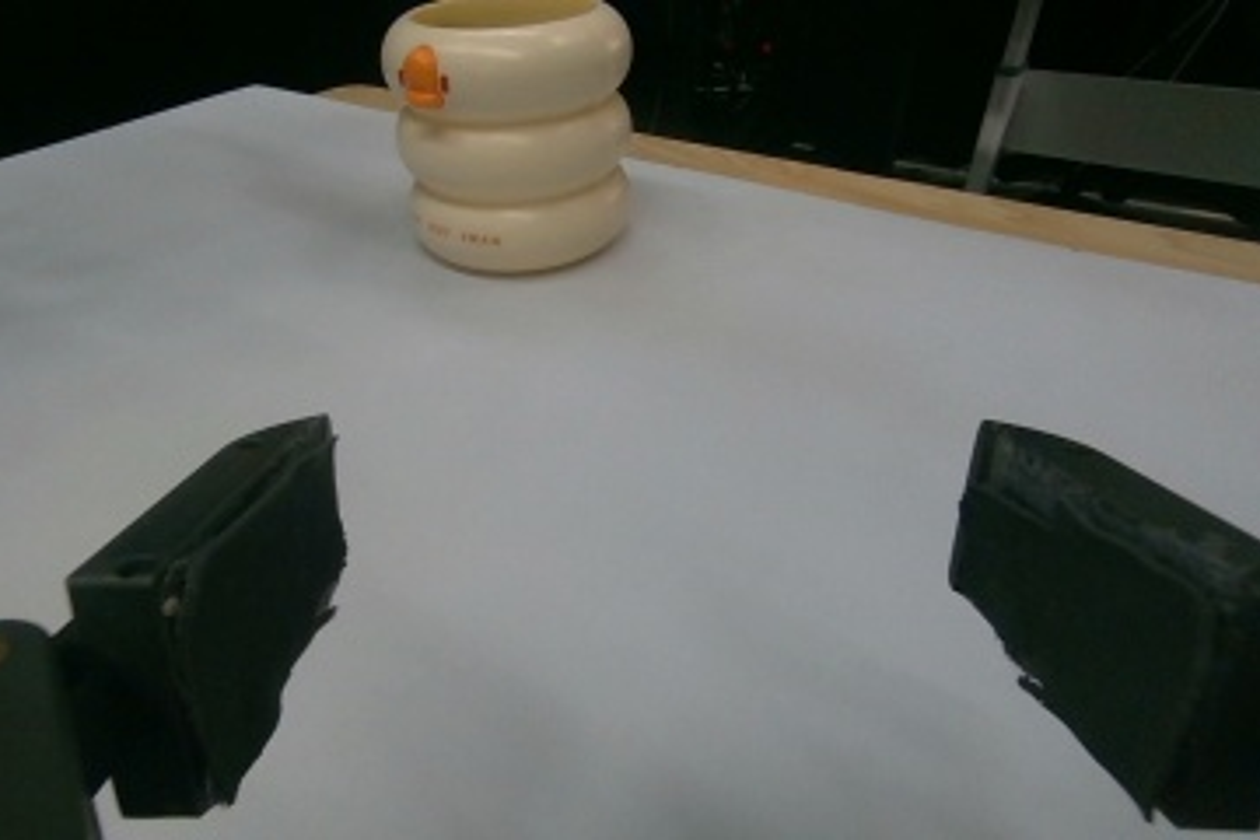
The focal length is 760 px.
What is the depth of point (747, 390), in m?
0.261
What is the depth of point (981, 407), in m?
0.249
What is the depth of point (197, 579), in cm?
6.2
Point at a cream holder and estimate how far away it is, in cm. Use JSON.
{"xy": [505, 68], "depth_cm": 27.9}
